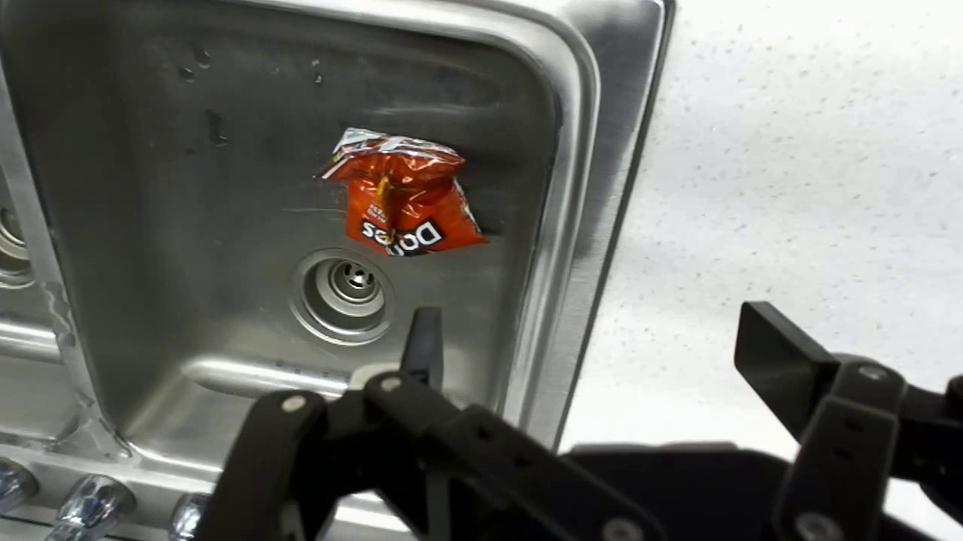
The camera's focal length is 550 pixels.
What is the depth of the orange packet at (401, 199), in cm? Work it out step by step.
Real size ≈ 10.7 cm
Endpoints: (383, 133), (416, 255)
Size in the image = sqrt((416 - 383)^2 + (255 - 133)^2) = 126 px
Distance from the camera = focal length * real size / size in the image = 550 * 10.7 / 126 = 46.7 cm
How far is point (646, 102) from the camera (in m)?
0.315
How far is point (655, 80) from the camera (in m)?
0.309
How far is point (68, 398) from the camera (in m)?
0.569
